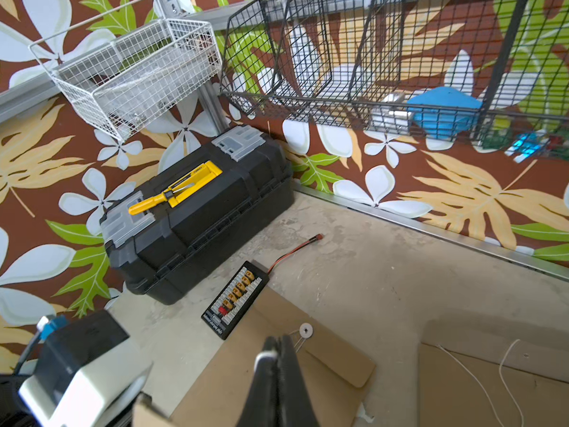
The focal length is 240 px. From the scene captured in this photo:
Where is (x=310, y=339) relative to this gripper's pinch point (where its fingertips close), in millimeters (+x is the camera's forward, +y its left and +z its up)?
(328, -48, -155)

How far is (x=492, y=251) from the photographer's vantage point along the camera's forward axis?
462mm

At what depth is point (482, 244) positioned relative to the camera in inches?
18.64

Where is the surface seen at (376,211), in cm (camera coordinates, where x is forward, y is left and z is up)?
(57.4, -21.5, 0.3)

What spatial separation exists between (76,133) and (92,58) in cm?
14.0

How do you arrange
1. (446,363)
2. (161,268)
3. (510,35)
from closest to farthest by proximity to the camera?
(510,35)
(446,363)
(161,268)

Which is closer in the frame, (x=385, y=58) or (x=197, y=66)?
(x=385, y=58)

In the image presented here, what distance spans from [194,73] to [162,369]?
53.8cm

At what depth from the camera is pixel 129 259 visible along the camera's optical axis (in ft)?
1.36

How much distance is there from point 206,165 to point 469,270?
0.54m

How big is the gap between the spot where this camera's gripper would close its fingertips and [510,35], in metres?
0.26

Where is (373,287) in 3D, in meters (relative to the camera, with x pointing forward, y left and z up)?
(0.457, -0.167, -0.129)

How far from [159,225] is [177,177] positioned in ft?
0.40

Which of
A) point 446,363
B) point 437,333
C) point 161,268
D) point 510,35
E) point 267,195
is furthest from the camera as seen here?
point 267,195

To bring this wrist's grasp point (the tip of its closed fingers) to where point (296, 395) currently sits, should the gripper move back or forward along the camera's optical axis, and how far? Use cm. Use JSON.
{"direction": "back", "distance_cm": 3.0}

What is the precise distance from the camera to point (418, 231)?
519 mm

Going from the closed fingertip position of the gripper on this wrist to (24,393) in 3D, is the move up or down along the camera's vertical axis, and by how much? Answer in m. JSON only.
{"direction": "down", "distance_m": 0.033}

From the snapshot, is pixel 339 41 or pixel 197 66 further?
pixel 197 66

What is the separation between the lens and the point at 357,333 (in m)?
0.41

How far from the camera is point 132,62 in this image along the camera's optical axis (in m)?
0.49

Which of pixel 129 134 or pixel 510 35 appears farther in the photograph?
pixel 129 134

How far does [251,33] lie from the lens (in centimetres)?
46.9

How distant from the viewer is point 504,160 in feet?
1.23

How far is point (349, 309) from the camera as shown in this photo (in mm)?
443

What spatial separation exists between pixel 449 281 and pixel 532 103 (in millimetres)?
270

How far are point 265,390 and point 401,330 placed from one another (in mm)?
412

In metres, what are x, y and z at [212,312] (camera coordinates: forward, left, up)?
(0.480, 0.148, -0.187)
